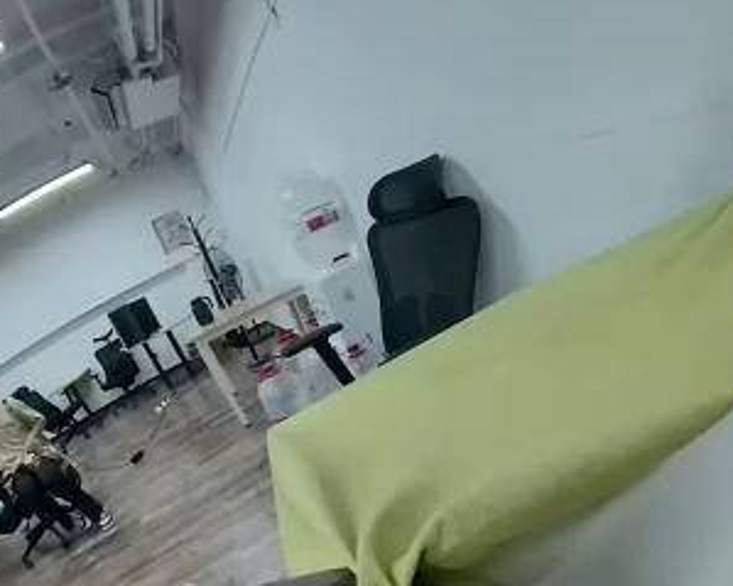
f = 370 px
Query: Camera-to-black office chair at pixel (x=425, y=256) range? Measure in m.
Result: 1.22 m
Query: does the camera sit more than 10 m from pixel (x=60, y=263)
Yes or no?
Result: no
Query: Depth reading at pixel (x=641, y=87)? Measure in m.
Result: 0.60 m
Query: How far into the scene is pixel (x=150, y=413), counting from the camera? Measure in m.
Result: 3.91 m
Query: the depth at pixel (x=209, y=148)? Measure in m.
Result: 4.01 m
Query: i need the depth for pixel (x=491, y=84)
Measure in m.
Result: 0.90 m
